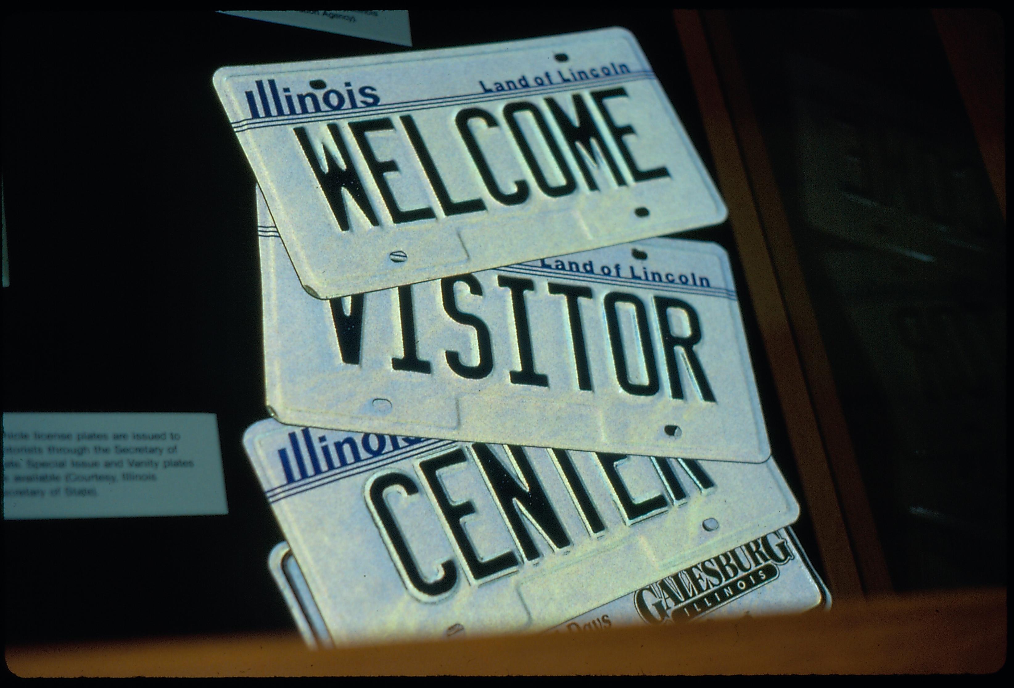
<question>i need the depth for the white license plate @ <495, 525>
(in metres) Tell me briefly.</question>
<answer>Looks like 0.600 meters.</answer>
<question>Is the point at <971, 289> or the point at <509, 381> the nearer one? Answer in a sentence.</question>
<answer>The closer one is the point at <509, 381>.</answer>
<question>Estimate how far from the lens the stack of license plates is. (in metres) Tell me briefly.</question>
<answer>Somewhere near 0.616 meters.</answer>
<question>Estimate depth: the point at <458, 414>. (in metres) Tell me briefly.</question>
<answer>Around 0.592 meters.</answer>
